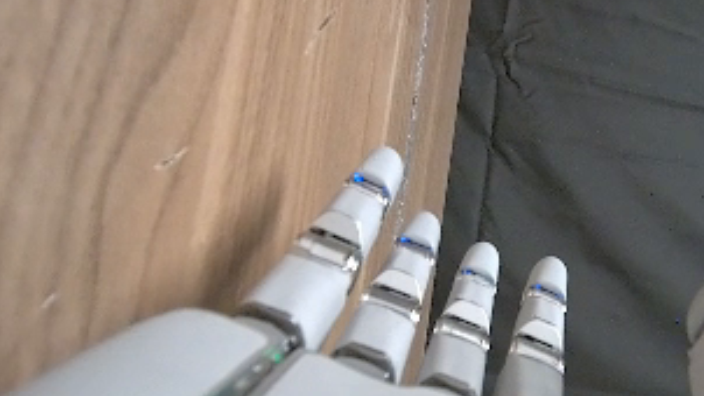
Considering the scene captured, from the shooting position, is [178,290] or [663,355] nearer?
[178,290]

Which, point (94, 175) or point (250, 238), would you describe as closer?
point (94, 175)

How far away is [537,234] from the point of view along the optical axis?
63.9 cm

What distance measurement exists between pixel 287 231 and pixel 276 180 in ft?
0.072

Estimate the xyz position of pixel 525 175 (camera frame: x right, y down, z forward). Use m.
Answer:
(0.230, -0.029, 0.663)

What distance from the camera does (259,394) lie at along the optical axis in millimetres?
70

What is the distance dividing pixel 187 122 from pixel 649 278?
2.023ft

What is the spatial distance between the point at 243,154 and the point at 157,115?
4.1 centimetres

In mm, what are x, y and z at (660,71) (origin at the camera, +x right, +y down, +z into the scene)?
(430, -169, 668)

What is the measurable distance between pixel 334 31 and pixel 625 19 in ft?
2.036

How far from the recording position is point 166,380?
0.070m

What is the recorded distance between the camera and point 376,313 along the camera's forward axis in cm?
12.5

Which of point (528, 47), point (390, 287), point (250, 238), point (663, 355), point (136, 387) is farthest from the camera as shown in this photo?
point (528, 47)

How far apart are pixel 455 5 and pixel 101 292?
1.726ft

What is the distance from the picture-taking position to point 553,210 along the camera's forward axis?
0.642 m

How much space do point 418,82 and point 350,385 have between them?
37.9 centimetres

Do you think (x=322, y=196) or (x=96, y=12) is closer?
(x=96, y=12)

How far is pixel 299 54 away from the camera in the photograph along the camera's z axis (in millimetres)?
216

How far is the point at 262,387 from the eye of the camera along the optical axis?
0.071 metres

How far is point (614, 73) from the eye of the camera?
2.230 ft

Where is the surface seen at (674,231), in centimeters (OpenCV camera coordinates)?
(42.2, 3.6, 60.3)

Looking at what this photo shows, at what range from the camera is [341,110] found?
0.265 metres

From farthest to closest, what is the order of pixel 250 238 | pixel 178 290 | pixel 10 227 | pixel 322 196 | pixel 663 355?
pixel 663 355 > pixel 322 196 > pixel 250 238 > pixel 178 290 > pixel 10 227
